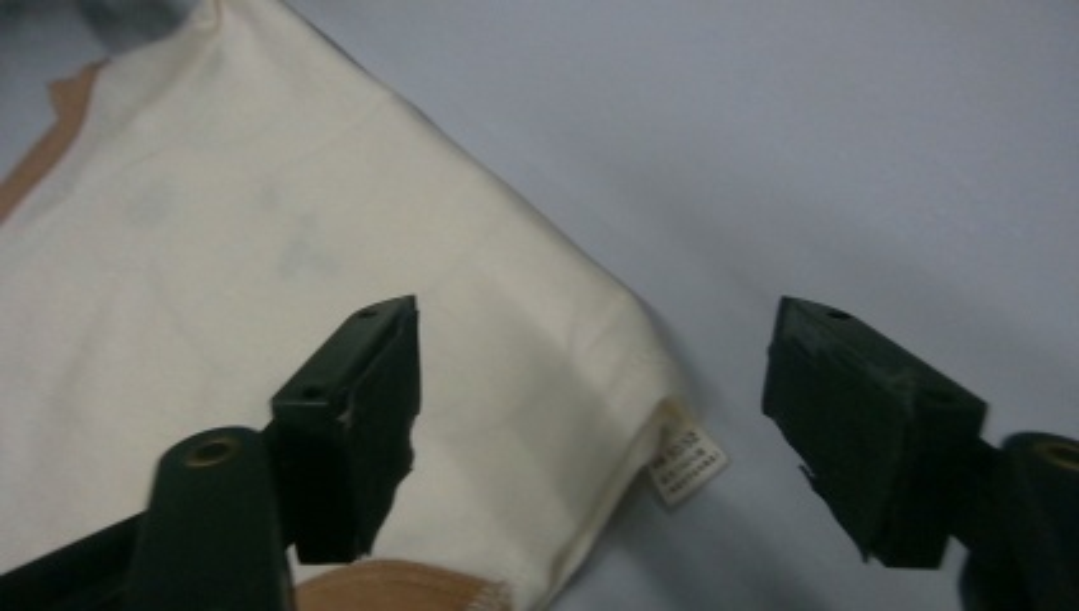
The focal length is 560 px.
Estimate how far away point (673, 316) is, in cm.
15.2
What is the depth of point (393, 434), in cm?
8.4
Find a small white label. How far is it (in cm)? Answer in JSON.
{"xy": [690, 462], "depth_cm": 13.5}
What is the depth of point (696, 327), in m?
0.150
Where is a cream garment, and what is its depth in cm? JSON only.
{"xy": [255, 202], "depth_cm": 19.8}
